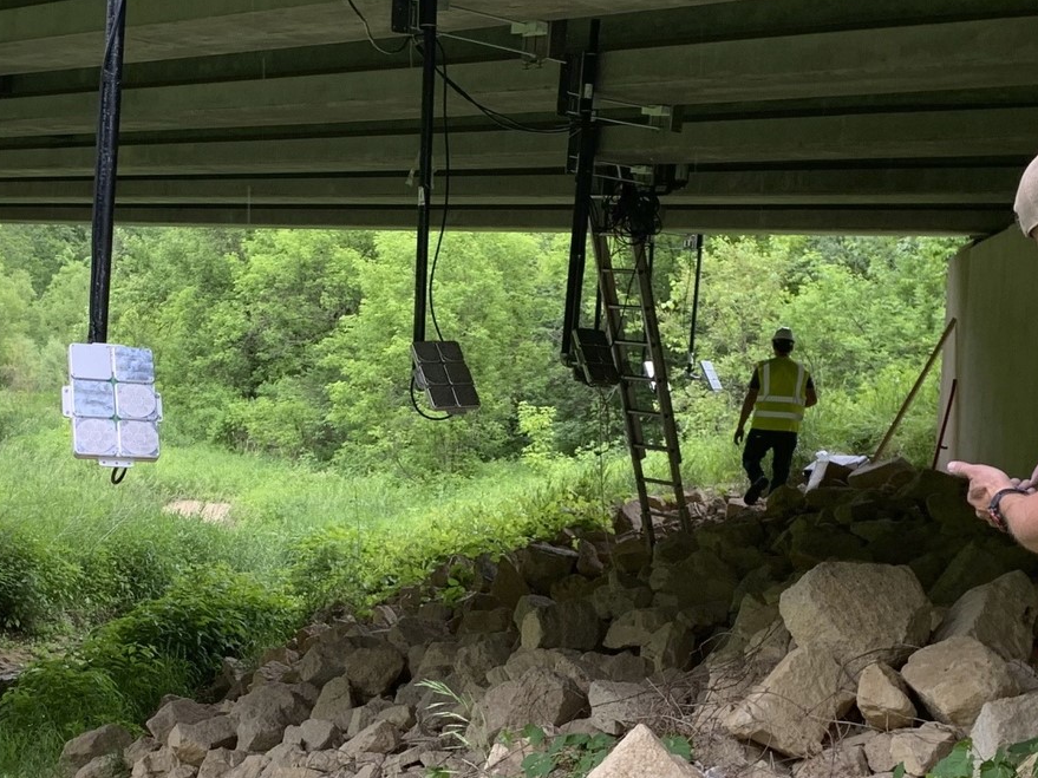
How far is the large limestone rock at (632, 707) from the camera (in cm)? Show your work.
Edges: (587, 698), (687, 701)
Real size ≈ 38.4 cm
Size in pixels = sqrt((687 - 587)^2 + (701 - 698)^2) = 100 px
Focal length ≈ 1720 px
Depth = focal length * real size / size in pixels = 1720 * 38.4 / 100 = 660.5 cm
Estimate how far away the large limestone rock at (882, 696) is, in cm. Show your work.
Edges: (878, 661), (878, 730)
Real size ≈ 23.1 cm
Size in pixels = 730 - 661 = 69 px
Depth = focal length * real size / size in pixels = 1720 * 23.1 / 69 = 575.8 cm
